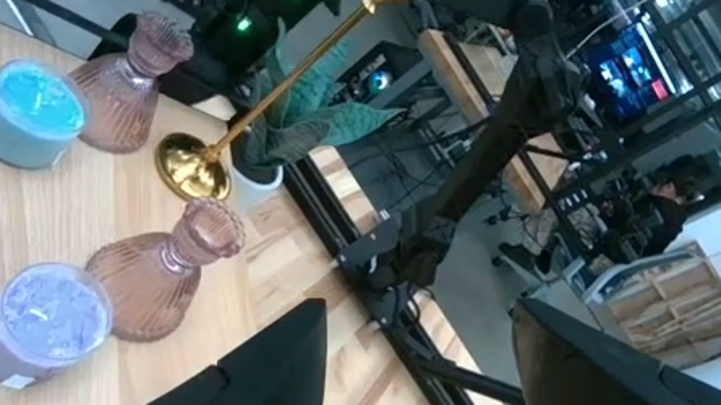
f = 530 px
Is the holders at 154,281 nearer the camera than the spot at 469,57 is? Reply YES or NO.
YES
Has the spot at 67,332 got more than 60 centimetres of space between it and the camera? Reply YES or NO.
NO
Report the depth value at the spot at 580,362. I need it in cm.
Approximately 8 centimetres.
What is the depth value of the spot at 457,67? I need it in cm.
Close to 218 centimetres.
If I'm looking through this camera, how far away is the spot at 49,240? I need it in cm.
The camera is 32 centimetres from the spot at 49,240.
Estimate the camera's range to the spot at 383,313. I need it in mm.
Roughly 772 millimetres from the viewpoint.
